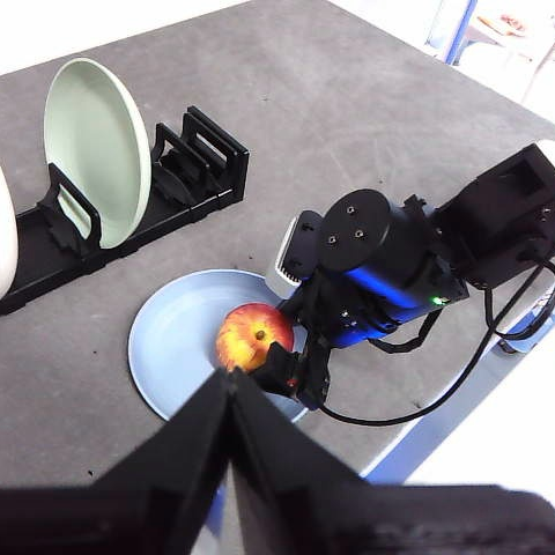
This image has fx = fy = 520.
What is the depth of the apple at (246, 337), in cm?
50.7
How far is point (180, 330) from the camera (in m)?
0.554
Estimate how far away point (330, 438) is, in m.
0.497
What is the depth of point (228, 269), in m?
0.589
